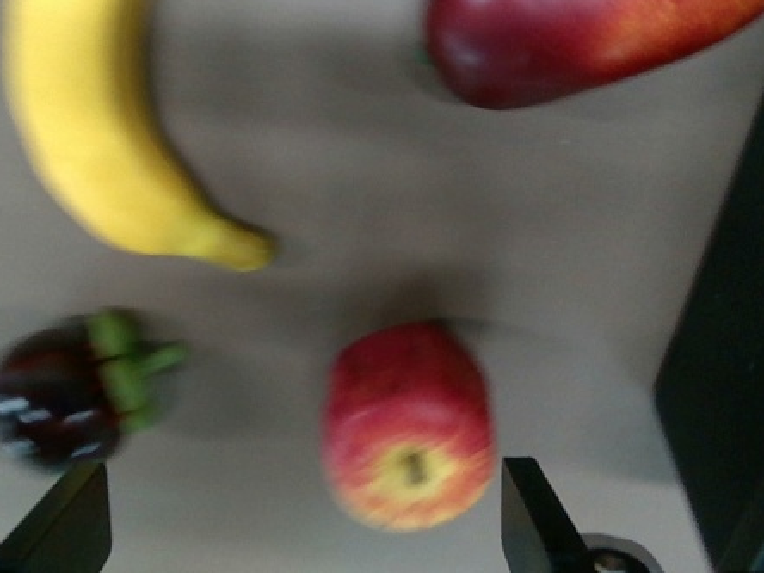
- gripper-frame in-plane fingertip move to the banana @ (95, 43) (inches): left by 2.8, up by 4.5
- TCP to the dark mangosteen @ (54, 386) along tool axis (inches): 3.6
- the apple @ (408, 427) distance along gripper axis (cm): 6.8
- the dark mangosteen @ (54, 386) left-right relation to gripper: left
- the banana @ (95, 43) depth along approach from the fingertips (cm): 5.5
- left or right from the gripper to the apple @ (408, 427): right
